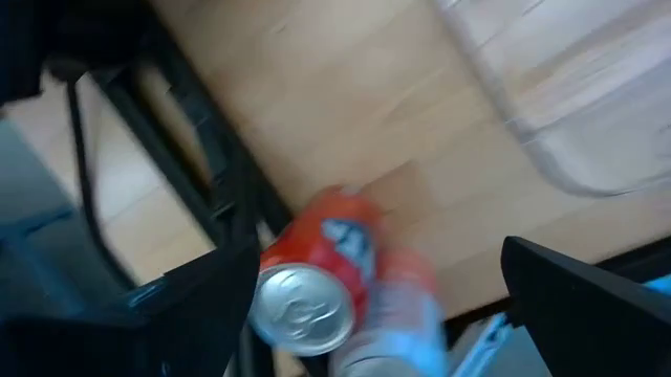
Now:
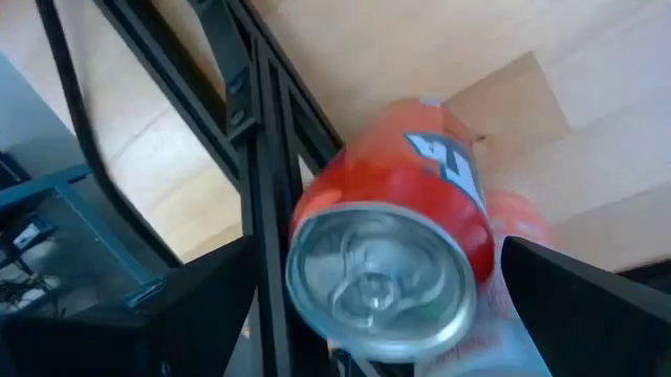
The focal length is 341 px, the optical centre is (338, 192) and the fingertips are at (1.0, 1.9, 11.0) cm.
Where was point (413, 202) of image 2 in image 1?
[321, 264]
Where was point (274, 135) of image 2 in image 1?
[244, 213]
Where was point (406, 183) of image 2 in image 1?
[317, 253]
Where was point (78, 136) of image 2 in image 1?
[81, 205]
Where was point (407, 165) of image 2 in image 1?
[319, 242]
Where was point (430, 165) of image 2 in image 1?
[331, 243]
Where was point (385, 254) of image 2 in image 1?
[306, 292]
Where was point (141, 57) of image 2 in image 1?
[145, 151]
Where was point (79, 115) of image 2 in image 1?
[85, 189]
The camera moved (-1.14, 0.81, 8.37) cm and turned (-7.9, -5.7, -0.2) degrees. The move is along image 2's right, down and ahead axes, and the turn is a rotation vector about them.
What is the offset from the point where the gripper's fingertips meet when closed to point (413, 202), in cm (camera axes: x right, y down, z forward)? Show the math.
Match in image 1: (321, 264)
Lens distortion: small
Without the rotation = (321, 264) rotated by (7.9, 5.7, 0.2) degrees = (355, 216)
Parallax in x = 355 − 413 = -58 px
Pixels from centre = 355 − 338 = 17 px
Depth = (focal length × move right − pixels from centre × move ahead) ÷ parallax = (341 × (-1.14) − 17 × 8.37) ÷ (-58) = (-388.74 − 142.29) ÷ (-58) = -531.03 ÷ (-58) = 9.2 cm
Right of the camera = (x − centre x) × depth ÷ focal length = (413 − 338) × 9.2 ÷ 341 = 2.0 cm
Down from the camera = (y − centre y) × depth ÷ focal length = (202 − 192) × 9.2 ÷ 341 = 0.3 cm
Offset = (right, down, depth) − fingertips = (2.0, 0.3, 9.2) − (1.0, 1.9, 11.0) = (1.0, -1.6, -1.8) cm
Between the fingers? no
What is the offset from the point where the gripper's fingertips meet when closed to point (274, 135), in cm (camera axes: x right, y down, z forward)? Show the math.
Match in image 1: (244, 213)
Lens distortion: small
Without the rotation = (244, 213) rotated by (7.9, 5.7, 0.2) degrees = (280, 166)
Parallax in y = 166 − 135 = 31 px
Pixels from centre = 166 − 192 = -26 px
Depth = (focal length × move down − pixels from centre × move ahead) ÷ parallax = (341 × 0.81 − (-26) × 8.37) ÷ 31 = (276.21 − (-217.62)) ÷ 31 = 493.83 ÷ 31 = 15.9 cm
Right of the camera = (x − centre x) × depth ÷ focal length = (274 − 338) × 15.9 ÷ 341 = -3.0 cm
Down from the camera = (y − centre y) × depth ÷ focal length = (135 − 192) × 15.9 ÷ 341 = -2.7 cm
Offset = (right, down, depth) − fingertips = (-3.0, -2.7, 15.9) − (1.0, 1.9, 11.0) = (-4.0, -4.6, 4.9) cm
Between the fingers? no
